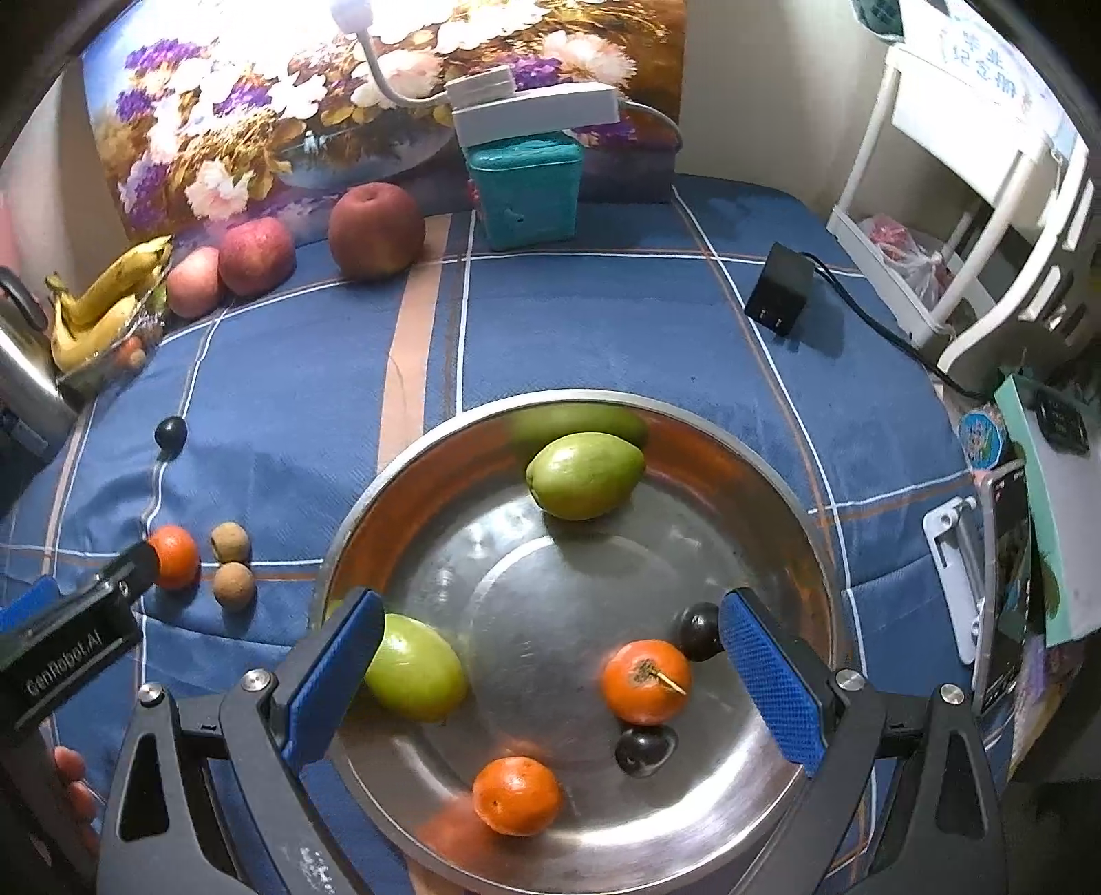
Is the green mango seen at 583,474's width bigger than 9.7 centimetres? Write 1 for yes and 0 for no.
0
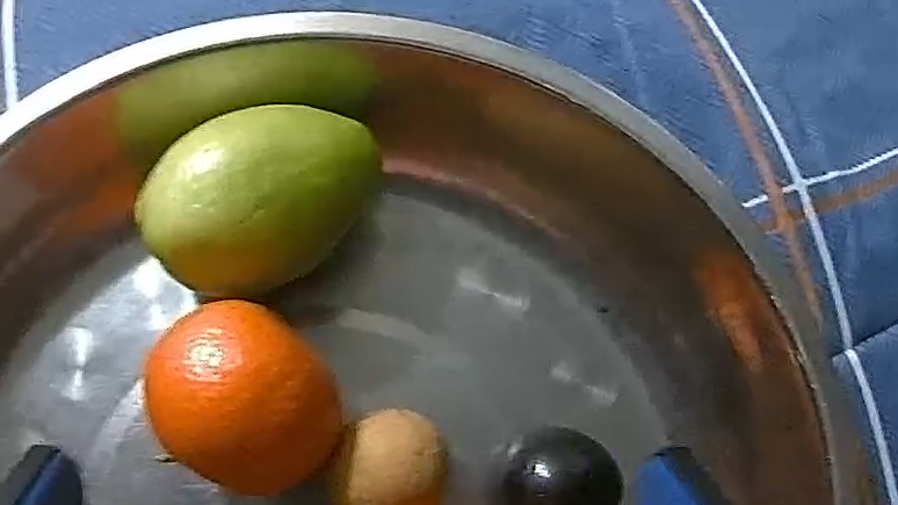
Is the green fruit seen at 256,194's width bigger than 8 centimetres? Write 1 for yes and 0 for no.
0
